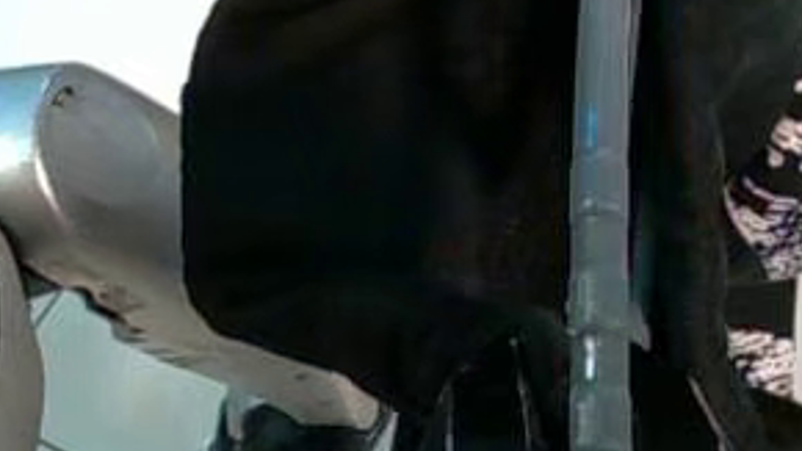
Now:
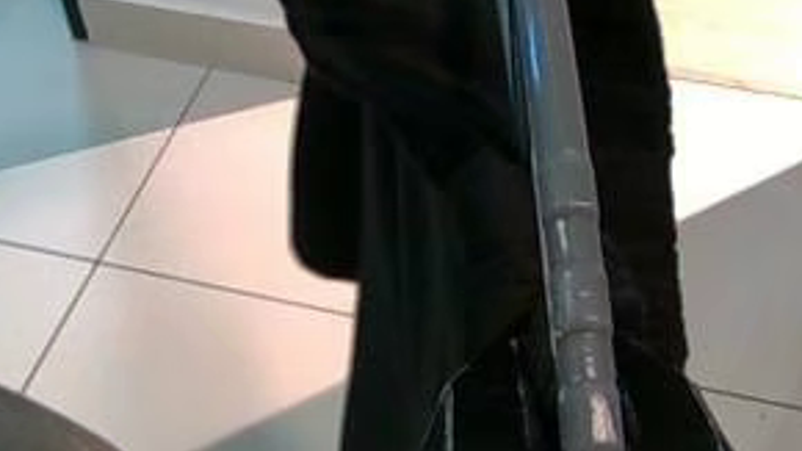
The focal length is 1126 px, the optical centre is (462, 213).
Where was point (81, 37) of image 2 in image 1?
out of view
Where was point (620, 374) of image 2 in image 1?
on the gripper
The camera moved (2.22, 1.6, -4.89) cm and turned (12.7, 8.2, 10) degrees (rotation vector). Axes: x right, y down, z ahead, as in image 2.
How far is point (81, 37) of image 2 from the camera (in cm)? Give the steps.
In image 1: out of view, so can't triangulate
Depth by eye: about 128.0 cm
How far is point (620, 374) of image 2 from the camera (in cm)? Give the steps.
In image 1: it moves with the camera, so can't triangulate
Depth by eye: about 8.5 cm
